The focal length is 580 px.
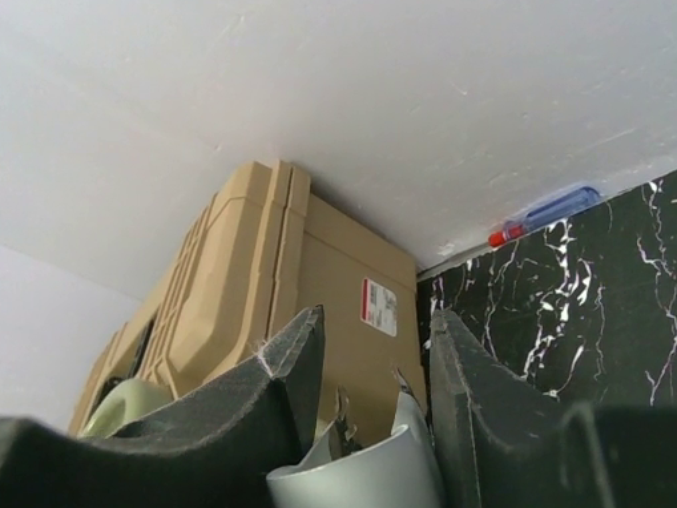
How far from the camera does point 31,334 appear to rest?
2.723 ft

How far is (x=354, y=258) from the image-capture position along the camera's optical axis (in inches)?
21.51

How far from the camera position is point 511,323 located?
45.5 centimetres

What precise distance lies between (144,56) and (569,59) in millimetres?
344

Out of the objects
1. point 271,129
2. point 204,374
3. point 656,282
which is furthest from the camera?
point 271,129

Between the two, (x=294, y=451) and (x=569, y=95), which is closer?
(x=294, y=451)

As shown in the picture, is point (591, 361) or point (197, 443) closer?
point (197, 443)

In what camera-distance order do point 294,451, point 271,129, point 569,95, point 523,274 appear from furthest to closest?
point 271,129, point 523,274, point 569,95, point 294,451

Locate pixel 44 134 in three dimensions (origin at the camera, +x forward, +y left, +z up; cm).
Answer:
(63.0, 29.9, 12.3)

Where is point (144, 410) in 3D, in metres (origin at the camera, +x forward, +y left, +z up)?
(0.257, 0.082, -0.067)

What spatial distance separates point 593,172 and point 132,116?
0.42 meters

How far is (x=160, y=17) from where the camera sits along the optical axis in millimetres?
460

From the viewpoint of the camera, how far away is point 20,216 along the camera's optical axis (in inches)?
30.60

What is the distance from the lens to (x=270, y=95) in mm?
492

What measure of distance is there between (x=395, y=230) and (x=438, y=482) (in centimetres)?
50.0

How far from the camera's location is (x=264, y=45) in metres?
0.45

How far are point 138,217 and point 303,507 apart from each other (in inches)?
26.60

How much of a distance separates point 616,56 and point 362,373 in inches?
11.61

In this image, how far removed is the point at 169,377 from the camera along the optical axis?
0.42 metres

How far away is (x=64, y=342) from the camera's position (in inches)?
33.34

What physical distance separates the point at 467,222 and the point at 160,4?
31.6 centimetres

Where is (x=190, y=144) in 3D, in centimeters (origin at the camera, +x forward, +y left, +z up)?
(58.2, 14.1, 10.7)

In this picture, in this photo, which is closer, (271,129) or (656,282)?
(656,282)
